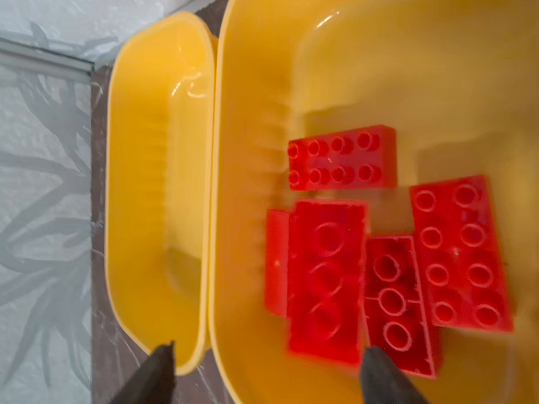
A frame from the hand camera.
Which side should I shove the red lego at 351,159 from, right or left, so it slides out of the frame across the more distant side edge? right
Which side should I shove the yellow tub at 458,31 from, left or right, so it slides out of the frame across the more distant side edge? right
